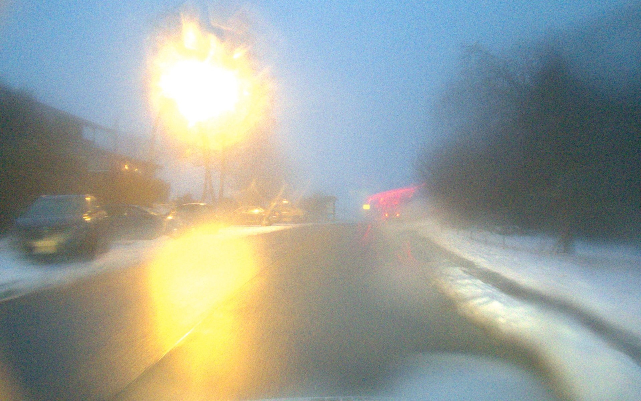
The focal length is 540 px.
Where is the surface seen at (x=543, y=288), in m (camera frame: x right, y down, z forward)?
(3.64, 1.46, 9.01)

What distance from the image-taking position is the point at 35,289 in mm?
8822

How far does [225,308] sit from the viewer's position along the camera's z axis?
781 centimetres

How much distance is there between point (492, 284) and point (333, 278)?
10.2ft

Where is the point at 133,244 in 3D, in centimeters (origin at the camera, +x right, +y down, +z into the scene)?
(-641, 151, 1794)

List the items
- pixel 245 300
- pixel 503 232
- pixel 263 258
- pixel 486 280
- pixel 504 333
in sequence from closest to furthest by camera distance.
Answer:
pixel 504 333 < pixel 245 300 < pixel 486 280 < pixel 263 258 < pixel 503 232

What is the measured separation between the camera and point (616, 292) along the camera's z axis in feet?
26.3

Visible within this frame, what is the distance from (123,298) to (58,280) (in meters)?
1.94

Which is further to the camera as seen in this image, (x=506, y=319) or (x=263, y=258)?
(x=263, y=258)

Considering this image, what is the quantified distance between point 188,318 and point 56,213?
7328 mm

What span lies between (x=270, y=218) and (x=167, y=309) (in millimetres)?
30866

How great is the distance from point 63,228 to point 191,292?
5.41 m

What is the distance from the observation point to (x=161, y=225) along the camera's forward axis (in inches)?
777

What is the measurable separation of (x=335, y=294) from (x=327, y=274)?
2561 millimetres

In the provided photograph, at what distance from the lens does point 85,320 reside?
6.72 metres

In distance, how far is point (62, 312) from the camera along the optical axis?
23.8 feet

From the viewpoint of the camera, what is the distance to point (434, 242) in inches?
781

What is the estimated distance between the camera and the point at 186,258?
569 inches

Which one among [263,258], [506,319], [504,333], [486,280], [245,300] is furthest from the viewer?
[263,258]

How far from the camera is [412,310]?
7.72m

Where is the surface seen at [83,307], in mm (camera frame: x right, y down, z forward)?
(-3468, 1498, 7710)

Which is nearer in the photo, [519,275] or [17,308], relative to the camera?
[17,308]

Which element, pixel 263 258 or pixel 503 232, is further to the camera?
pixel 503 232
